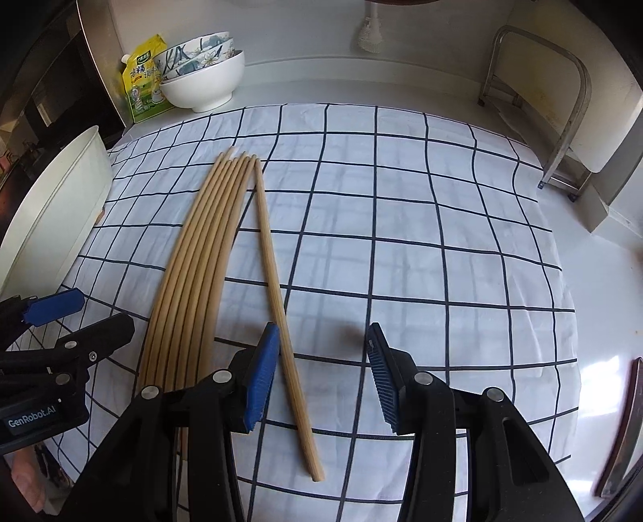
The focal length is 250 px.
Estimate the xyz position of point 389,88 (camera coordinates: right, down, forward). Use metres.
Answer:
(0.100, -0.281, 0.288)

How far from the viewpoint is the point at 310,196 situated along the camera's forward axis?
17.8 centimetres

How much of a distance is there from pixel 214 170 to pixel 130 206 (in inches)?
4.18

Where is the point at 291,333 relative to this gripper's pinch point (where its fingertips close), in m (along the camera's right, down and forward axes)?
(-0.018, -0.004, 0.003)

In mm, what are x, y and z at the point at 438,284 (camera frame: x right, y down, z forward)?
(70, 7, 139)

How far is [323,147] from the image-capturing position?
205 millimetres

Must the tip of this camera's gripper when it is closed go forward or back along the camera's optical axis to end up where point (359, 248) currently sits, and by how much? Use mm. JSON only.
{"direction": "forward", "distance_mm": 25}

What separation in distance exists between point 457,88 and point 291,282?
0.410 m

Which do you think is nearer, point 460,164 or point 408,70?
point 460,164

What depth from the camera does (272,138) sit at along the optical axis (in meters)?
0.214

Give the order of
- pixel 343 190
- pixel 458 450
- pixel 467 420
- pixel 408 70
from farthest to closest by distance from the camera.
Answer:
pixel 408 70 > pixel 343 190 > pixel 458 450 > pixel 467 420

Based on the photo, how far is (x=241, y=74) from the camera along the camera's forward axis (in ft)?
0.839

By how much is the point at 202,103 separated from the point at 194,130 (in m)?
0.083

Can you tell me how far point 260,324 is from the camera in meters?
0.135

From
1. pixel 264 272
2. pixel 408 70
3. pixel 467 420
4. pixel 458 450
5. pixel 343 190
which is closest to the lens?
pixel 467 420

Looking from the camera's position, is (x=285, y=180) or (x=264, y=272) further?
(x=285, y=180)

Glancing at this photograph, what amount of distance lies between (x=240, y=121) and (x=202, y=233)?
14.7 centimetres

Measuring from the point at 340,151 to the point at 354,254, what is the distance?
0.358 feet

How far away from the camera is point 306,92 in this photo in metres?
0.285

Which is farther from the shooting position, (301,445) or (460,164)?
(460,164)

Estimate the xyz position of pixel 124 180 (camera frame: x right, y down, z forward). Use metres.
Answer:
(-0.250, -0.118, 0.221)

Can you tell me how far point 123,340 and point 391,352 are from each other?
0.140 m

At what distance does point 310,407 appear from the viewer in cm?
11.3

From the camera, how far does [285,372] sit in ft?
0.398

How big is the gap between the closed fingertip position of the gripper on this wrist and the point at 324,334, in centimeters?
0.4

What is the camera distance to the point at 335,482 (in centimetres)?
9.3

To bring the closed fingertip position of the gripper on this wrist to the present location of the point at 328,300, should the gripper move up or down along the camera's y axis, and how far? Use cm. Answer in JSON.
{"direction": "up", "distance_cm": 2.2}
